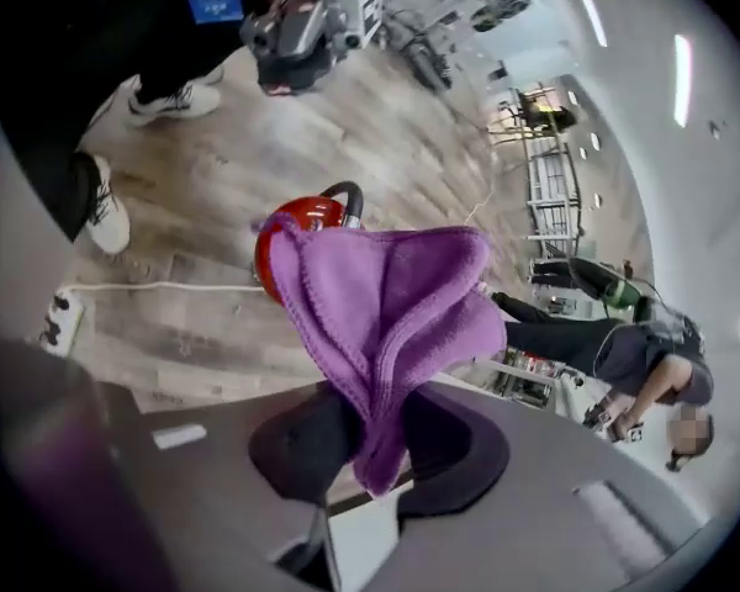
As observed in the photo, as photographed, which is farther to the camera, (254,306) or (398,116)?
(398,116)

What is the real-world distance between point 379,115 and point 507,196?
1.767 metres

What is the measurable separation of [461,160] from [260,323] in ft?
4.700

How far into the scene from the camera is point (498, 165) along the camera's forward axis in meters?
1.395

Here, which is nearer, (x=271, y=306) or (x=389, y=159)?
(x=271, y=306)

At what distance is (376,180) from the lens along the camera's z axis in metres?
0.654

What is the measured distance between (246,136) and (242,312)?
0.505m

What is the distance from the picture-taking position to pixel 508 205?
1.596 m

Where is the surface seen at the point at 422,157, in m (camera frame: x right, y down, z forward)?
(0.254, -0.697, 0.777)

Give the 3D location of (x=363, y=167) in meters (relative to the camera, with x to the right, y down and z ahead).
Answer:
(-0.032, -0.482, 0.613)

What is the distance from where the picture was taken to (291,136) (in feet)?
1.480

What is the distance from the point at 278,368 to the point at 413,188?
899 mm

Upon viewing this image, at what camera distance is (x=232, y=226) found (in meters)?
0.420

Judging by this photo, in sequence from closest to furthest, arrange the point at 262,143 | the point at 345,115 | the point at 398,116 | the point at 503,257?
1. the point at 262,143
2. the point at 345,115
3. the point at 398,116
4. the point at 503,257

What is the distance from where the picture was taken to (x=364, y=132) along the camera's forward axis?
23.09 inches

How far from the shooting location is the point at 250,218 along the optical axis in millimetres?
444

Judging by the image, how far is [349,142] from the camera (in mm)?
563

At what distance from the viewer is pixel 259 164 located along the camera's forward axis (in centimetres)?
42.4

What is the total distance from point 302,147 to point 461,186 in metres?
0.989

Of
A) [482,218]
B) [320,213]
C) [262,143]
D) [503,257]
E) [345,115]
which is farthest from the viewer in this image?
[503,257]

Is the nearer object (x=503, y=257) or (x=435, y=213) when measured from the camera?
(x=435, y=213)

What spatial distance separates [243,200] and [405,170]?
0.658m

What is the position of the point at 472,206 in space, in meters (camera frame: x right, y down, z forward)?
(0.712, -0.623, 1.106)
